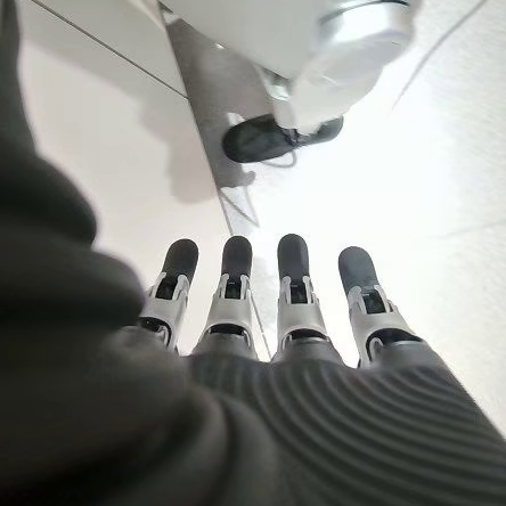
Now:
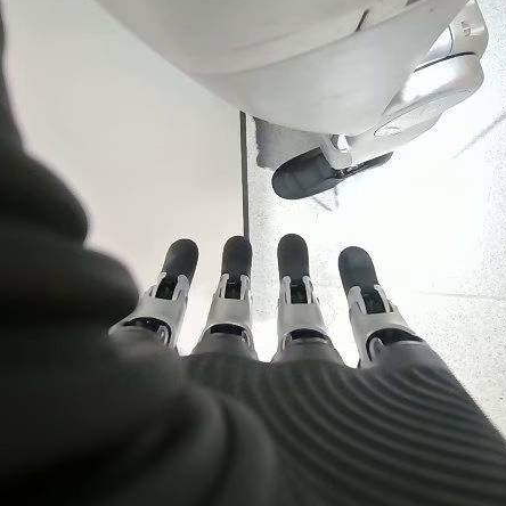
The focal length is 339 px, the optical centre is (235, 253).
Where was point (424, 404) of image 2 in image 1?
on the gripper
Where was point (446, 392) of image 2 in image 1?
on the gripper
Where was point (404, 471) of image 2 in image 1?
on the gripper
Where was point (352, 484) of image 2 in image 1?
on the gripper
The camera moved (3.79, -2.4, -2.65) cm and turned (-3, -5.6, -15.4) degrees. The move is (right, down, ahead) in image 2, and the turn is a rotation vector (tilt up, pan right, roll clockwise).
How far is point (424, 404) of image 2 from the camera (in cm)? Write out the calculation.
In image 1: it moves with the camera, so can't triangulate
Depth by eye: about 6.2 cm
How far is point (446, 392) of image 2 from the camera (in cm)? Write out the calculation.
In image 1: it moves with the camera, so can't triangulate
Depth by eye: about 6.5 cm
